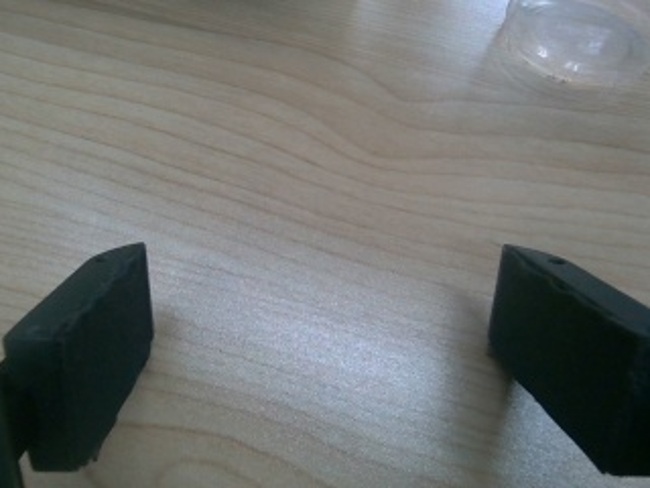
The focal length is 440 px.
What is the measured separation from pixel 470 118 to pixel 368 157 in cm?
3.6

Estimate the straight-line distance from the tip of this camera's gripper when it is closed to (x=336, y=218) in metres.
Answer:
0.016

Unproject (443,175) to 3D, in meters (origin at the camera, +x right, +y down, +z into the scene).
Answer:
(0.033, -0.019, 0.129)

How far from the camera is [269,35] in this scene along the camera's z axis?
0.154 meters

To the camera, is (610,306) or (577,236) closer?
(610,306)

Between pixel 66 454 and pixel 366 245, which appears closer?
pixel 66 454

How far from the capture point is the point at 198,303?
0.105m

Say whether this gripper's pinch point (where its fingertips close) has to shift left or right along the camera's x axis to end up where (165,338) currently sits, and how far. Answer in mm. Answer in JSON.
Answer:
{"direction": "left", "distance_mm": 35}

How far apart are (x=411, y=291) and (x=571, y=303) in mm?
42

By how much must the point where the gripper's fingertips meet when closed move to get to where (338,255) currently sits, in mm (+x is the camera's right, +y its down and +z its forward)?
(5, -4, 2)

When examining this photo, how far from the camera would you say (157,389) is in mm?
95

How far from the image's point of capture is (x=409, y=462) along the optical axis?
0.304ft

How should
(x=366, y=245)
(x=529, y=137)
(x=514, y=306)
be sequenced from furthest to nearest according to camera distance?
(x=529, y=137)
(x=366, y=245)
(x=514, y=306)

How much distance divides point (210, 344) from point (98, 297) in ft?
0.128

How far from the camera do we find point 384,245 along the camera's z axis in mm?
117

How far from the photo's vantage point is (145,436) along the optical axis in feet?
0.295

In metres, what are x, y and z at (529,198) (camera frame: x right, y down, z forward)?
(0.056, -0.013, 0.128)

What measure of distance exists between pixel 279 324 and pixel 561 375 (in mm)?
57

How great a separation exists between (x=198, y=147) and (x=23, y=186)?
50 millimetres

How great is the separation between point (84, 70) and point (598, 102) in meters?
0.167

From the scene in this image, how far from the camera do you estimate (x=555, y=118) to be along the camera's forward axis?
14.3 centimetres

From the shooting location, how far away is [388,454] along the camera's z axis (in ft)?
0.305

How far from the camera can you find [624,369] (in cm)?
6.5

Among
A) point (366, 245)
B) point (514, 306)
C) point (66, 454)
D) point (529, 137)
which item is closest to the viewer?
point (66, 454)

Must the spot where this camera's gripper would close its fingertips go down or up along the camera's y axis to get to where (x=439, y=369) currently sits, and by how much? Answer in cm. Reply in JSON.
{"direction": "down", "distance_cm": 2.2}

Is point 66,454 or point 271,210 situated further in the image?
point 271,210

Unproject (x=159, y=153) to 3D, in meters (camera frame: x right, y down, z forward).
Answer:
(-0.049, -0.027, 0.126)
